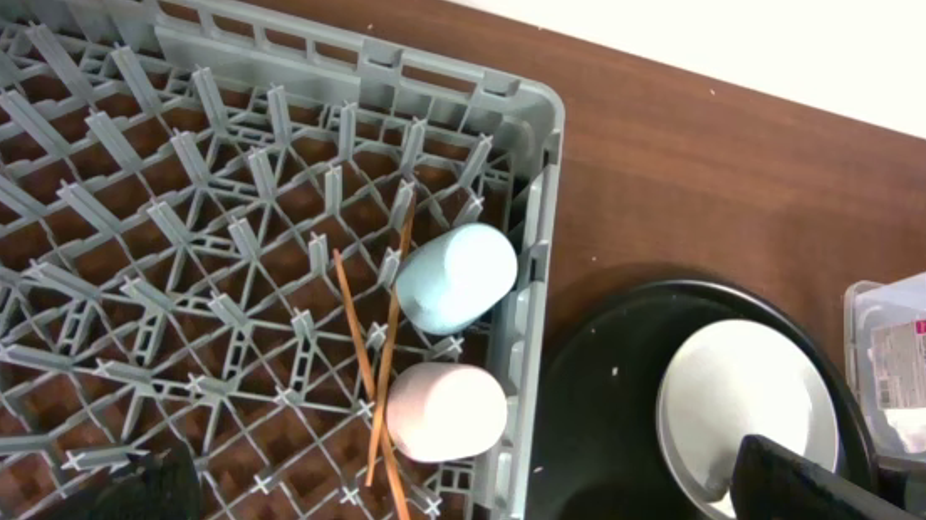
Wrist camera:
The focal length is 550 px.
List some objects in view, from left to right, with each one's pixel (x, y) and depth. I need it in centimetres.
pink cup: [435, 411], 34.7 cm
light blue cup: [453, 279], 37.1 cm

